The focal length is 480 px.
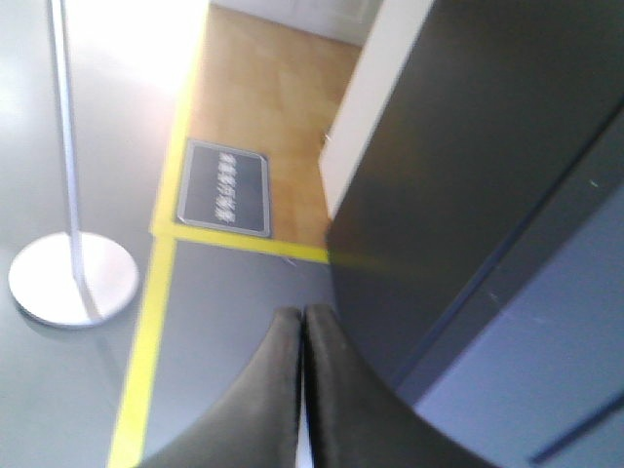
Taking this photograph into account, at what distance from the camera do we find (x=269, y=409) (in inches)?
2.83

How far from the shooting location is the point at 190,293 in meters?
1.281

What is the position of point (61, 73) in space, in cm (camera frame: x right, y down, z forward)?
(-39.5, -23.1, 80.0)

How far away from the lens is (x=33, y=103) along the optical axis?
1.672m

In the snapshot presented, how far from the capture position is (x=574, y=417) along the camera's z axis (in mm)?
969

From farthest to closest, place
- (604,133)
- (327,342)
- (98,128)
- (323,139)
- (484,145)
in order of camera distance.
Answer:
(323,139) → (98,128) → (484,145) → (604,133) → (327,342)

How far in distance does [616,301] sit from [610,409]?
15.42 inches

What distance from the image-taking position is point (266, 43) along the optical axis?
2597 mm

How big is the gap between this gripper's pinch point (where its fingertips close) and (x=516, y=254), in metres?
0.662

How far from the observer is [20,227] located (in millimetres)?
1285

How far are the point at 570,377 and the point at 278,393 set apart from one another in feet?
3.154

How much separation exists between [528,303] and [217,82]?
175.1 cm

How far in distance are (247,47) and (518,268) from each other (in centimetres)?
210.6

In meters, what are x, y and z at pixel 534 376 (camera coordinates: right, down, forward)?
(0.412, 0.289, 0.852)

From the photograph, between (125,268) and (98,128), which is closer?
(125,268)

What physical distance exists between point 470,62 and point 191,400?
0.912 m

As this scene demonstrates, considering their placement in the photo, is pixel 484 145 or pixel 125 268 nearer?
pixel 484 145

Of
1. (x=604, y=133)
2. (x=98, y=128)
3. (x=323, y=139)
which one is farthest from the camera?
(x=323, y=139)

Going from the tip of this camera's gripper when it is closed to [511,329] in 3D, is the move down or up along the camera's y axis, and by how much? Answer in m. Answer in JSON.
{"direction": "down", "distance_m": 0.151}

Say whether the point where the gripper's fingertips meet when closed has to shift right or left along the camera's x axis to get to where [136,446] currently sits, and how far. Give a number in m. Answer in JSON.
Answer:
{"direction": "left", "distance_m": 0.332}

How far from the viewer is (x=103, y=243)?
1.269 metres

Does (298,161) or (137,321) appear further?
(298,161)

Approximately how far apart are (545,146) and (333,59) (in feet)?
7.066

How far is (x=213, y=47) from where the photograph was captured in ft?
7.797

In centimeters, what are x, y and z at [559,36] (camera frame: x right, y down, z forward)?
(36.6, -25.0, 68.5)

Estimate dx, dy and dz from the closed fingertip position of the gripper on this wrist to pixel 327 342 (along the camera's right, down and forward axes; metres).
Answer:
(0.005, -0.005, -0.027)

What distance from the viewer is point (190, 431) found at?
0.066 meters
